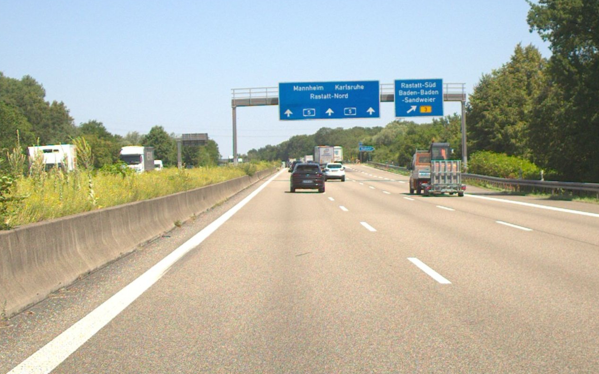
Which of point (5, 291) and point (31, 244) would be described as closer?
point (5, 291)

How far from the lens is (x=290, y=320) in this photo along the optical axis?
52.8 feet

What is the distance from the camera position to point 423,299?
18.7 metres

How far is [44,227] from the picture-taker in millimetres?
18826

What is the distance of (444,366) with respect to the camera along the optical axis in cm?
1251

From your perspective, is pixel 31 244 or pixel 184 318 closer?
pixel 184 318

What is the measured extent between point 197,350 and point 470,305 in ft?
17.0

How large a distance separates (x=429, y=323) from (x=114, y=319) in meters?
3.13

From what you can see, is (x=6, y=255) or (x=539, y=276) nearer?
(x=6, y=255)

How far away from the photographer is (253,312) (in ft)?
55.7

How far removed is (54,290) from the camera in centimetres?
1837

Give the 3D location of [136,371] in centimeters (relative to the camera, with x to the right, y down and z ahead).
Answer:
(-122, 137, 1200)

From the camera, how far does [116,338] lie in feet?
46.9

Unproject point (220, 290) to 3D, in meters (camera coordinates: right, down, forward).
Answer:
(-0.98, 1.27, 19.97)

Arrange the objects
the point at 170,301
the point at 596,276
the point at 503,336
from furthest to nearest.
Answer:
the point at 596,276 > the point at 170,301 > the point at 503,336

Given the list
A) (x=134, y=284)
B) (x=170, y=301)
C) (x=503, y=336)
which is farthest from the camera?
(x=134, y=284)

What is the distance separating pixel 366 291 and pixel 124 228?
323 inches

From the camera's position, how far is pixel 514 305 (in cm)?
1785

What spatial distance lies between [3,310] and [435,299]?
5560 mm

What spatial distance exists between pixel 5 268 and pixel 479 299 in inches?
224

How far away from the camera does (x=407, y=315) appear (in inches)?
657

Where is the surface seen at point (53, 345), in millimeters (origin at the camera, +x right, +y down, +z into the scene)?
(-2098, 1348, 13788)

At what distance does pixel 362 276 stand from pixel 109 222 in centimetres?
481
